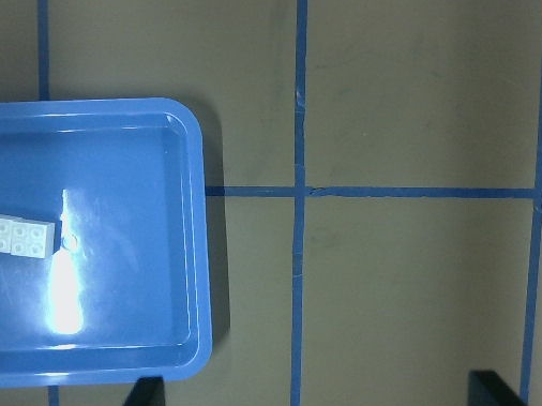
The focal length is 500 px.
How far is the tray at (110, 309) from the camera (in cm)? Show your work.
Real size ≈ 26.6 cm
Edges: (62, 102), (72, 384)
Apparent size = sqrt((72 - 62)^2 + (384 - 102)^2) = 282 px
Distance = focal length * real size / apparent size = 500 * 26.6 / 282 = 47.2 cm
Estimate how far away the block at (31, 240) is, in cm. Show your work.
Real size ≈ 3.4 cm
Edges: (30, 256), (34, 221)
Apparent size = sqrt((34 - 30)^2 + (256 - 221)^2) = 35 px
Distance = focal length * real size / apparent size = 500 * 3.4 / 35 = 48.6 cm
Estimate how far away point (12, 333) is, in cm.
50.1
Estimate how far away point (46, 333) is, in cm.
50.1
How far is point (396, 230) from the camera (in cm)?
49.9
